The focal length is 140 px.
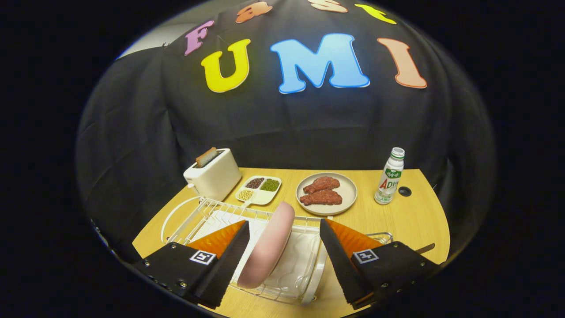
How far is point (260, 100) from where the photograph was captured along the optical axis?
56.2cm

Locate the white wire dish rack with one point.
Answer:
[207,211]

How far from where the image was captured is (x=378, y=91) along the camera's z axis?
1.292ft

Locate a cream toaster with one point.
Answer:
[214, 176]

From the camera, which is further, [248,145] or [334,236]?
[248,145]

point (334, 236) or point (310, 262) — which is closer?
point (334, 236)

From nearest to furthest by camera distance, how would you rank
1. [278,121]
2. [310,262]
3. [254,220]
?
[310,262] < [254,220] < [278,121]

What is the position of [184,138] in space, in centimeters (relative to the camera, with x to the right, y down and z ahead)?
(-70.1, -20.1, 79.2)

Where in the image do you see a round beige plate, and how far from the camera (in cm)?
(348,193), 43.4 cm

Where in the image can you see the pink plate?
(268, 251)

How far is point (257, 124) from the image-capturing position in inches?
24.55

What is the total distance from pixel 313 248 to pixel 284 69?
684mm

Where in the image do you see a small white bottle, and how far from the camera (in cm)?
(389,176), 30.4 cm

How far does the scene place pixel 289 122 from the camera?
57.8 centimetres

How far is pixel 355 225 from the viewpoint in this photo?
1.039 feet

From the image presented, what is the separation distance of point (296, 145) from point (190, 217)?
51.8 cm

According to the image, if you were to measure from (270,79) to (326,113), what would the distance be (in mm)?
284

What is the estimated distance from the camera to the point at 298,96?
512mm

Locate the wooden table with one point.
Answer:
[415,221]

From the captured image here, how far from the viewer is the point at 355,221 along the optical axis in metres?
0.330

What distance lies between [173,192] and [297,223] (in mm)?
917

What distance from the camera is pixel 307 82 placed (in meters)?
0.470

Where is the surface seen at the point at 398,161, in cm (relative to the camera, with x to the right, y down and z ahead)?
(27.3, -0.9, 27.9)
